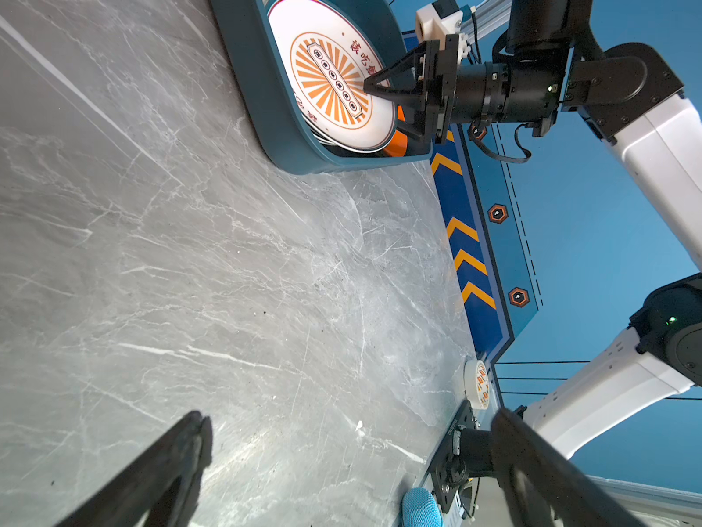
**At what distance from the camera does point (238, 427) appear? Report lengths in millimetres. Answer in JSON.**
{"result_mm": 228}

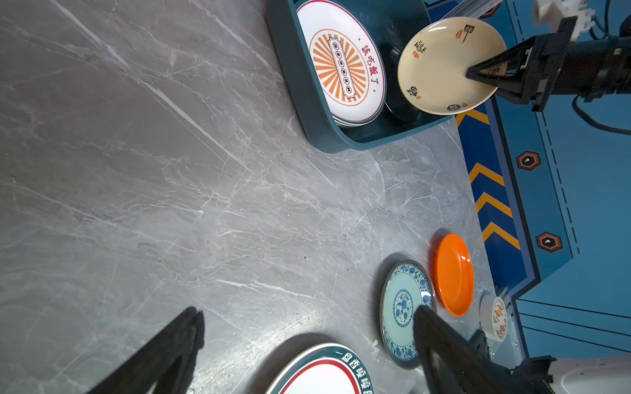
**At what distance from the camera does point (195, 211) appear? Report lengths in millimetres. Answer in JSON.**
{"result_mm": 223}

